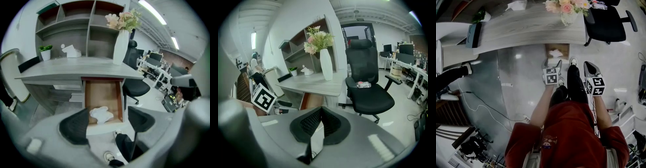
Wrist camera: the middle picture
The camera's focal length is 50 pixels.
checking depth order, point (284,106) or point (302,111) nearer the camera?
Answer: point (302,111)
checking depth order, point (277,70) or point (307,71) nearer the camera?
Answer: point (307,71)
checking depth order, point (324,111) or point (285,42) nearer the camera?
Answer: point (324,111)
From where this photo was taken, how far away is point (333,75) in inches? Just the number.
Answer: 16.6
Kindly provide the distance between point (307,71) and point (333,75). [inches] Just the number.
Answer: 13.9
